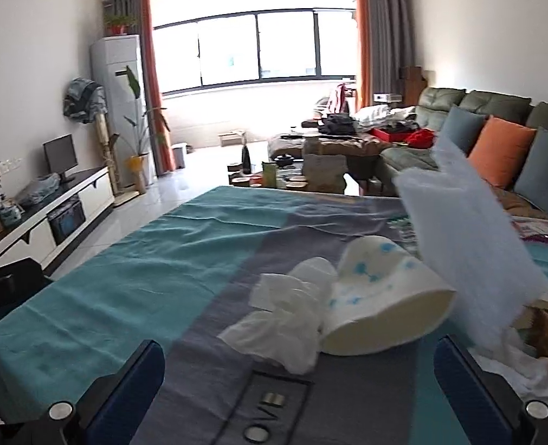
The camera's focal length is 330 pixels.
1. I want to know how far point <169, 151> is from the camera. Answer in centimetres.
383.2 centimetres
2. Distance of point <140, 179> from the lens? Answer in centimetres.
331.6 centimetres
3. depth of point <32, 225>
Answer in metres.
1.693 metres
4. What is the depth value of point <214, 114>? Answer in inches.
199.3 inches
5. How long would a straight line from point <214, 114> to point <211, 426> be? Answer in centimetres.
531.5 centimetres
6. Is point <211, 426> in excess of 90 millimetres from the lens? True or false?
true
